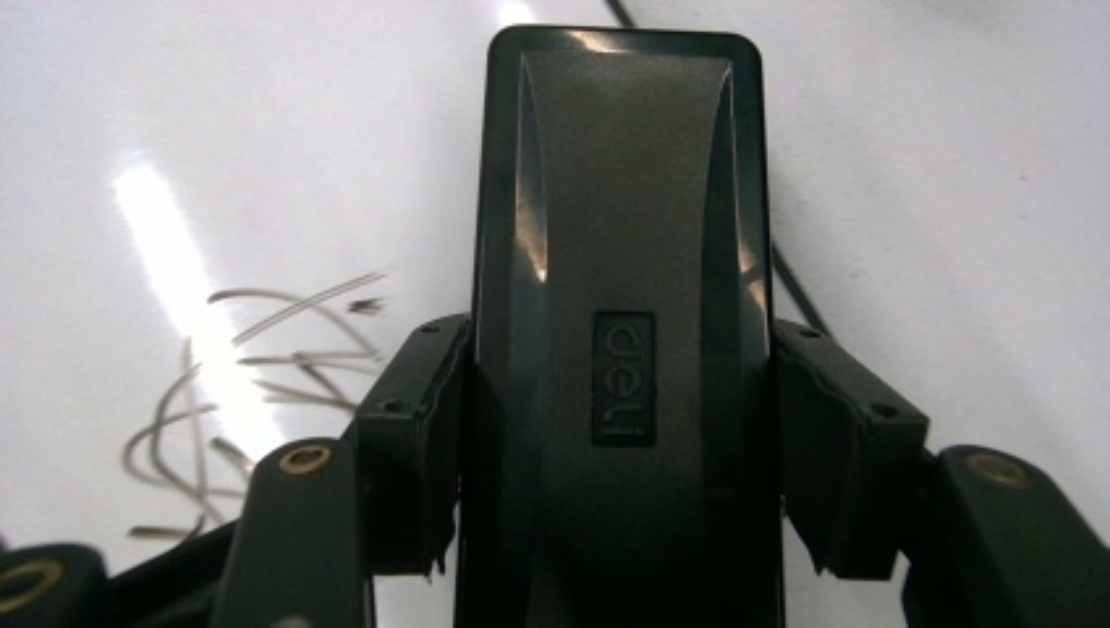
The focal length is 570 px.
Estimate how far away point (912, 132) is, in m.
0.140
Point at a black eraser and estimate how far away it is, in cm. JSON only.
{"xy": [624, 325], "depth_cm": 7.9}
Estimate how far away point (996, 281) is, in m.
0.134
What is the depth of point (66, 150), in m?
0.119
